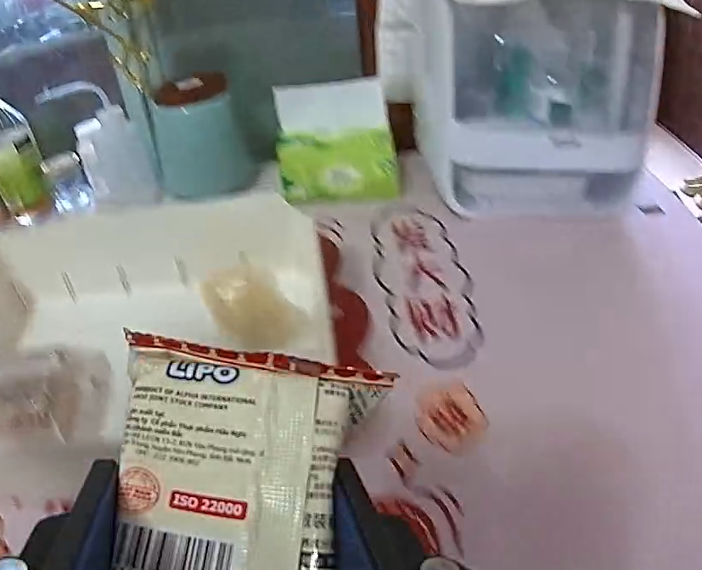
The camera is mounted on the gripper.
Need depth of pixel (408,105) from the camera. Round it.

61 centimetres

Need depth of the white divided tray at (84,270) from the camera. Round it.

45 centimetres

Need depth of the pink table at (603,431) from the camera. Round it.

35 centimetres

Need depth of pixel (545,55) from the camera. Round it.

45 centimetres

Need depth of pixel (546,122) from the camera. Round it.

47 centimetres

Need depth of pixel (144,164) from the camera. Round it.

58 centimetres

